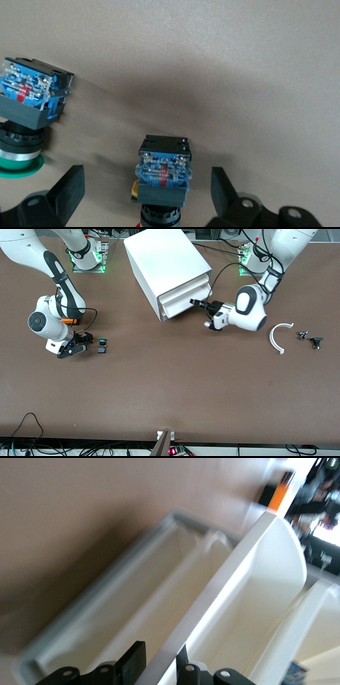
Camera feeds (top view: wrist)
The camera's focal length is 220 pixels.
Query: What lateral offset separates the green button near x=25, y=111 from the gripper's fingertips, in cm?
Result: About 7.9 centimeters to the left.
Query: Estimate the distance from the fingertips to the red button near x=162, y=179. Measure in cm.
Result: Estimated at 2.4 centimeters.
